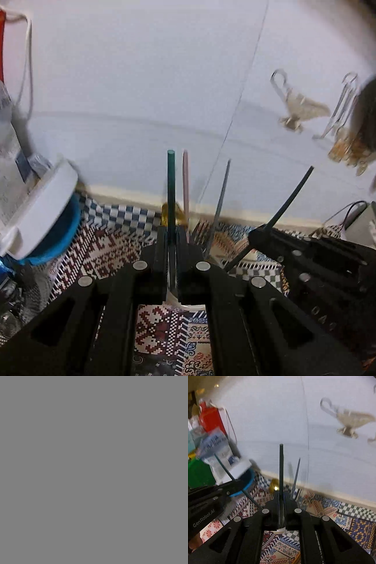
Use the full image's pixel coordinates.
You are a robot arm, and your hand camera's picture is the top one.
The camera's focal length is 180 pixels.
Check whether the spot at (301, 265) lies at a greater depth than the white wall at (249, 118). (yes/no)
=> No.
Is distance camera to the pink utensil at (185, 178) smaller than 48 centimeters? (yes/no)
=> Yes.
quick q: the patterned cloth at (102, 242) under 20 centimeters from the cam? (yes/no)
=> No.
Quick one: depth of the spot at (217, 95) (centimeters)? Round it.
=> 21 centimeters, roughly.
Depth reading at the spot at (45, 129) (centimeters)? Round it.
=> Looks like 23 centimeters.
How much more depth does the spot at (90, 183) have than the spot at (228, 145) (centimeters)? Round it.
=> 6 centimeters.
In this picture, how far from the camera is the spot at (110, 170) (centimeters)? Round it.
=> The depth is 30 centimeters.
